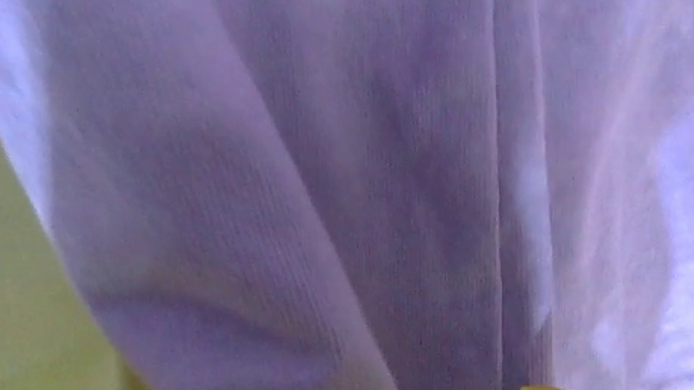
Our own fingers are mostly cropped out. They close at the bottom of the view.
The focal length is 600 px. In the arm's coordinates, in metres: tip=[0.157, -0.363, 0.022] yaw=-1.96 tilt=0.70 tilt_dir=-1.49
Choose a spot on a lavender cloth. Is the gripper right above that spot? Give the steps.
Lavender cloth: at (365, 103)
Going straight down, the gripper lands at: (399, 378)
Offset right in the picture: about -0.005 m
Offset up in the picture: about 0.043 m
Picture right, in the arm's axes = (cos(yaw), sin(yaw)) = (cos(-1.96), sin(-1.96)) = (-0.379, -0.925)
Picture up, in the arm's axes = (-sin(yaw), cos(yaw)) = (0.925, -0.379)
Move = offset right * picture right + offset up * picture up = -0.005 * (-0.379, -0.925) + 0.043 * (0.925, -0.379) = (0.042, -0.012) m
New position = tip + move = (0.157, -0.363) + (0.042, -0.012) = (0.199, -0.375) m
Length of the move = sqrt(0.042^2 + (-0.012)^2) = 0.044 m
Lined up (within 0.02 m)? 0.044 >= 0.02, so no
